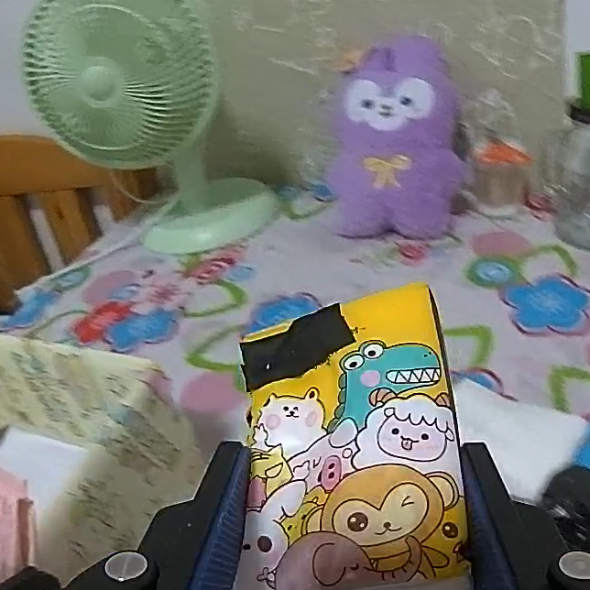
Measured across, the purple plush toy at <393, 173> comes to 12.3 cm.
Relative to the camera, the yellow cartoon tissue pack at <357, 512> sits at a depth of 10.1 cm.
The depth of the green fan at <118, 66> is 44.4 cm.
